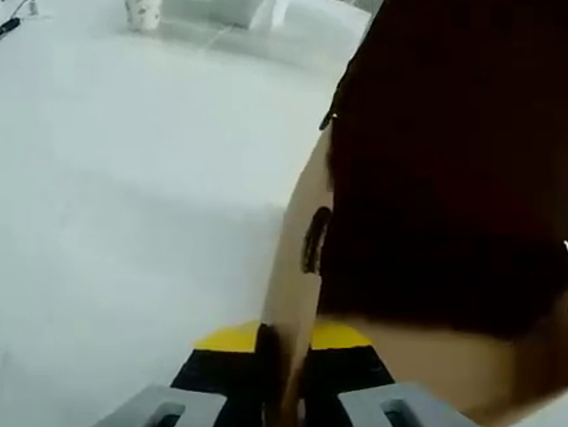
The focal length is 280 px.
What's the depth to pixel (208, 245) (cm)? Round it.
18
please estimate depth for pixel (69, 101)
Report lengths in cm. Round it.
21
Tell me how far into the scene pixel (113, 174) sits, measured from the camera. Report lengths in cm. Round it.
19
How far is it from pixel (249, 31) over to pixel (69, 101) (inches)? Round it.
12
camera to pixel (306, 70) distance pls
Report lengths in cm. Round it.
34
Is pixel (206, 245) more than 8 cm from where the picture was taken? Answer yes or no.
Yes
